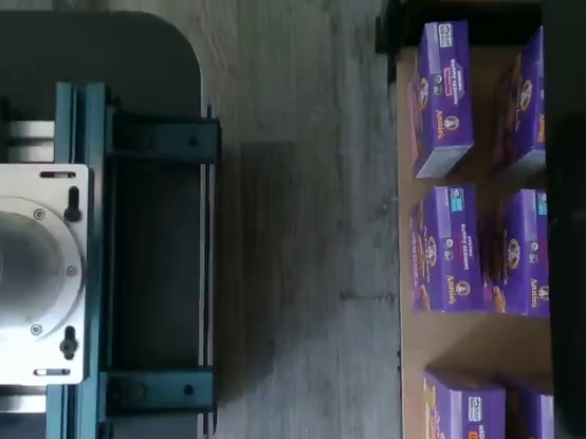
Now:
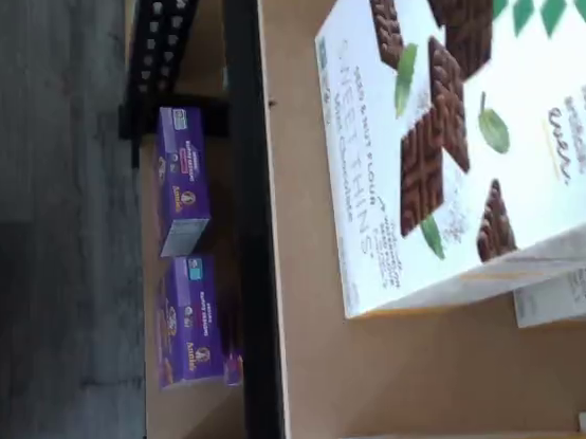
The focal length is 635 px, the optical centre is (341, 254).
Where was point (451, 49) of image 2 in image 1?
out of view
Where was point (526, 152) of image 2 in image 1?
out of view
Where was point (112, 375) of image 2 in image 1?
[368, 290]
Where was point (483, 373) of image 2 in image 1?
out of view
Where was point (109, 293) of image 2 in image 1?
[365, 212]
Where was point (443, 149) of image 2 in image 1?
out of view
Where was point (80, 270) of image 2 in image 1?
[340, 189]
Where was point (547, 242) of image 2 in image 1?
out of view
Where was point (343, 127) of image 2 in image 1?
out of view
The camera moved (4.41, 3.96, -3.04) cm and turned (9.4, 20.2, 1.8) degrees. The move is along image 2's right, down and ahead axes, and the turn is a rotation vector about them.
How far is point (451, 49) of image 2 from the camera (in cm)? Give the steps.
In image 1: out of view, so can't triangulate
Depth by eye ≈ 19.9 cm
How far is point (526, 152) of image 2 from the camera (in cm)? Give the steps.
In image 1: out of view, so can't triangulate
Depth by eye ≈ 16.8 cm
